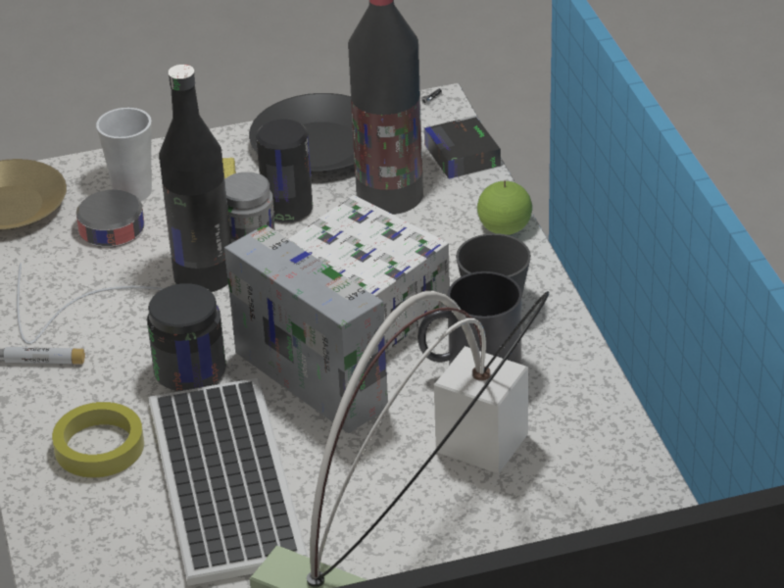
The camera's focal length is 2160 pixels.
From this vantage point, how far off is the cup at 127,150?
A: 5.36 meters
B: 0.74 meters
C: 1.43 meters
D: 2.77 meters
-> D
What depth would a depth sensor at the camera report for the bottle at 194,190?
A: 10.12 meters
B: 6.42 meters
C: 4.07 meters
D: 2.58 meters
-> D
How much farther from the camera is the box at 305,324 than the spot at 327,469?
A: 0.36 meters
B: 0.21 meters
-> A
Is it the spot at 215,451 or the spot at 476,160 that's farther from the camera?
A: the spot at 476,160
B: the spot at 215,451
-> A
